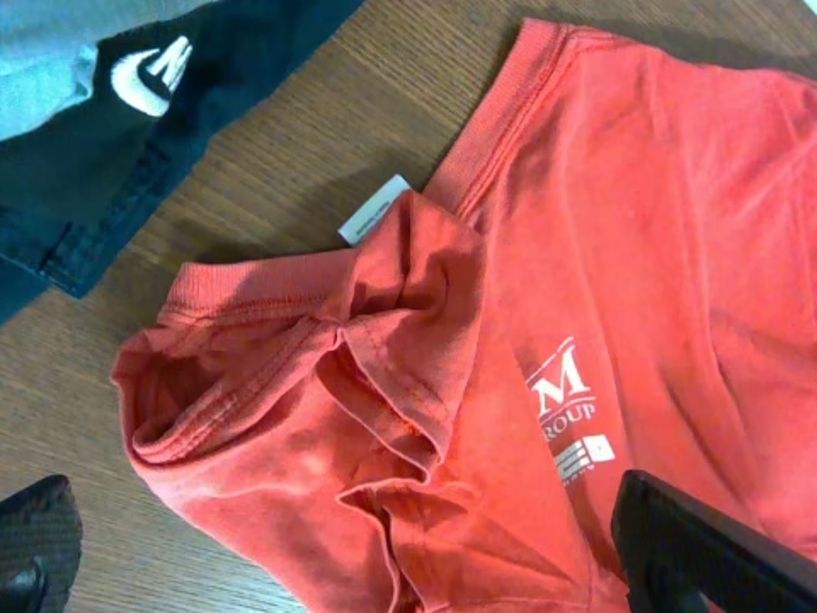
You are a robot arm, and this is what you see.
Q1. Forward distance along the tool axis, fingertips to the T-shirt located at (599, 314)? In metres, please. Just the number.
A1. 0.156

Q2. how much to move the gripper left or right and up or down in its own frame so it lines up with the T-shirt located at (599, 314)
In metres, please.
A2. right by 0.115, then down by 0.042

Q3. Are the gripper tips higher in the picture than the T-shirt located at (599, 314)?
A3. no

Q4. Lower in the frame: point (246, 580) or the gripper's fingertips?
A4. point (246, 580)

